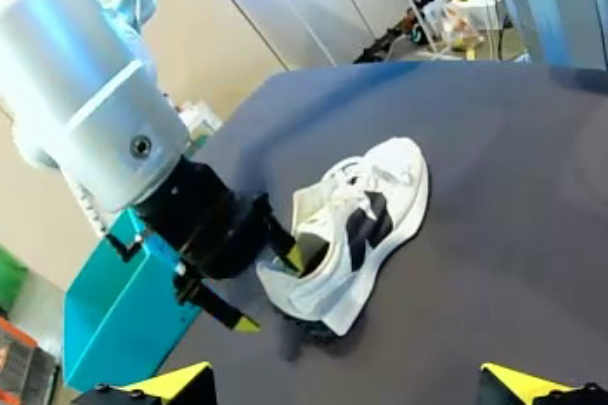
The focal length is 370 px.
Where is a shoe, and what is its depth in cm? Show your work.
Position in the image: (349, 218)
Opposite edges: (298, 192), (388, 255)
Size in pixels = sqrt((388 - 298)**2 + (255 - 192)**2) = 110 px
Physical size ~ 13.2 cm
Distance = focal length * physical size / size in pixels = 370 * 13.2 / 110 = 44.4 cm
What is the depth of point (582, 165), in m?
0.381
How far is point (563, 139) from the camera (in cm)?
41.7
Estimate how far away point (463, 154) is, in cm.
49.9
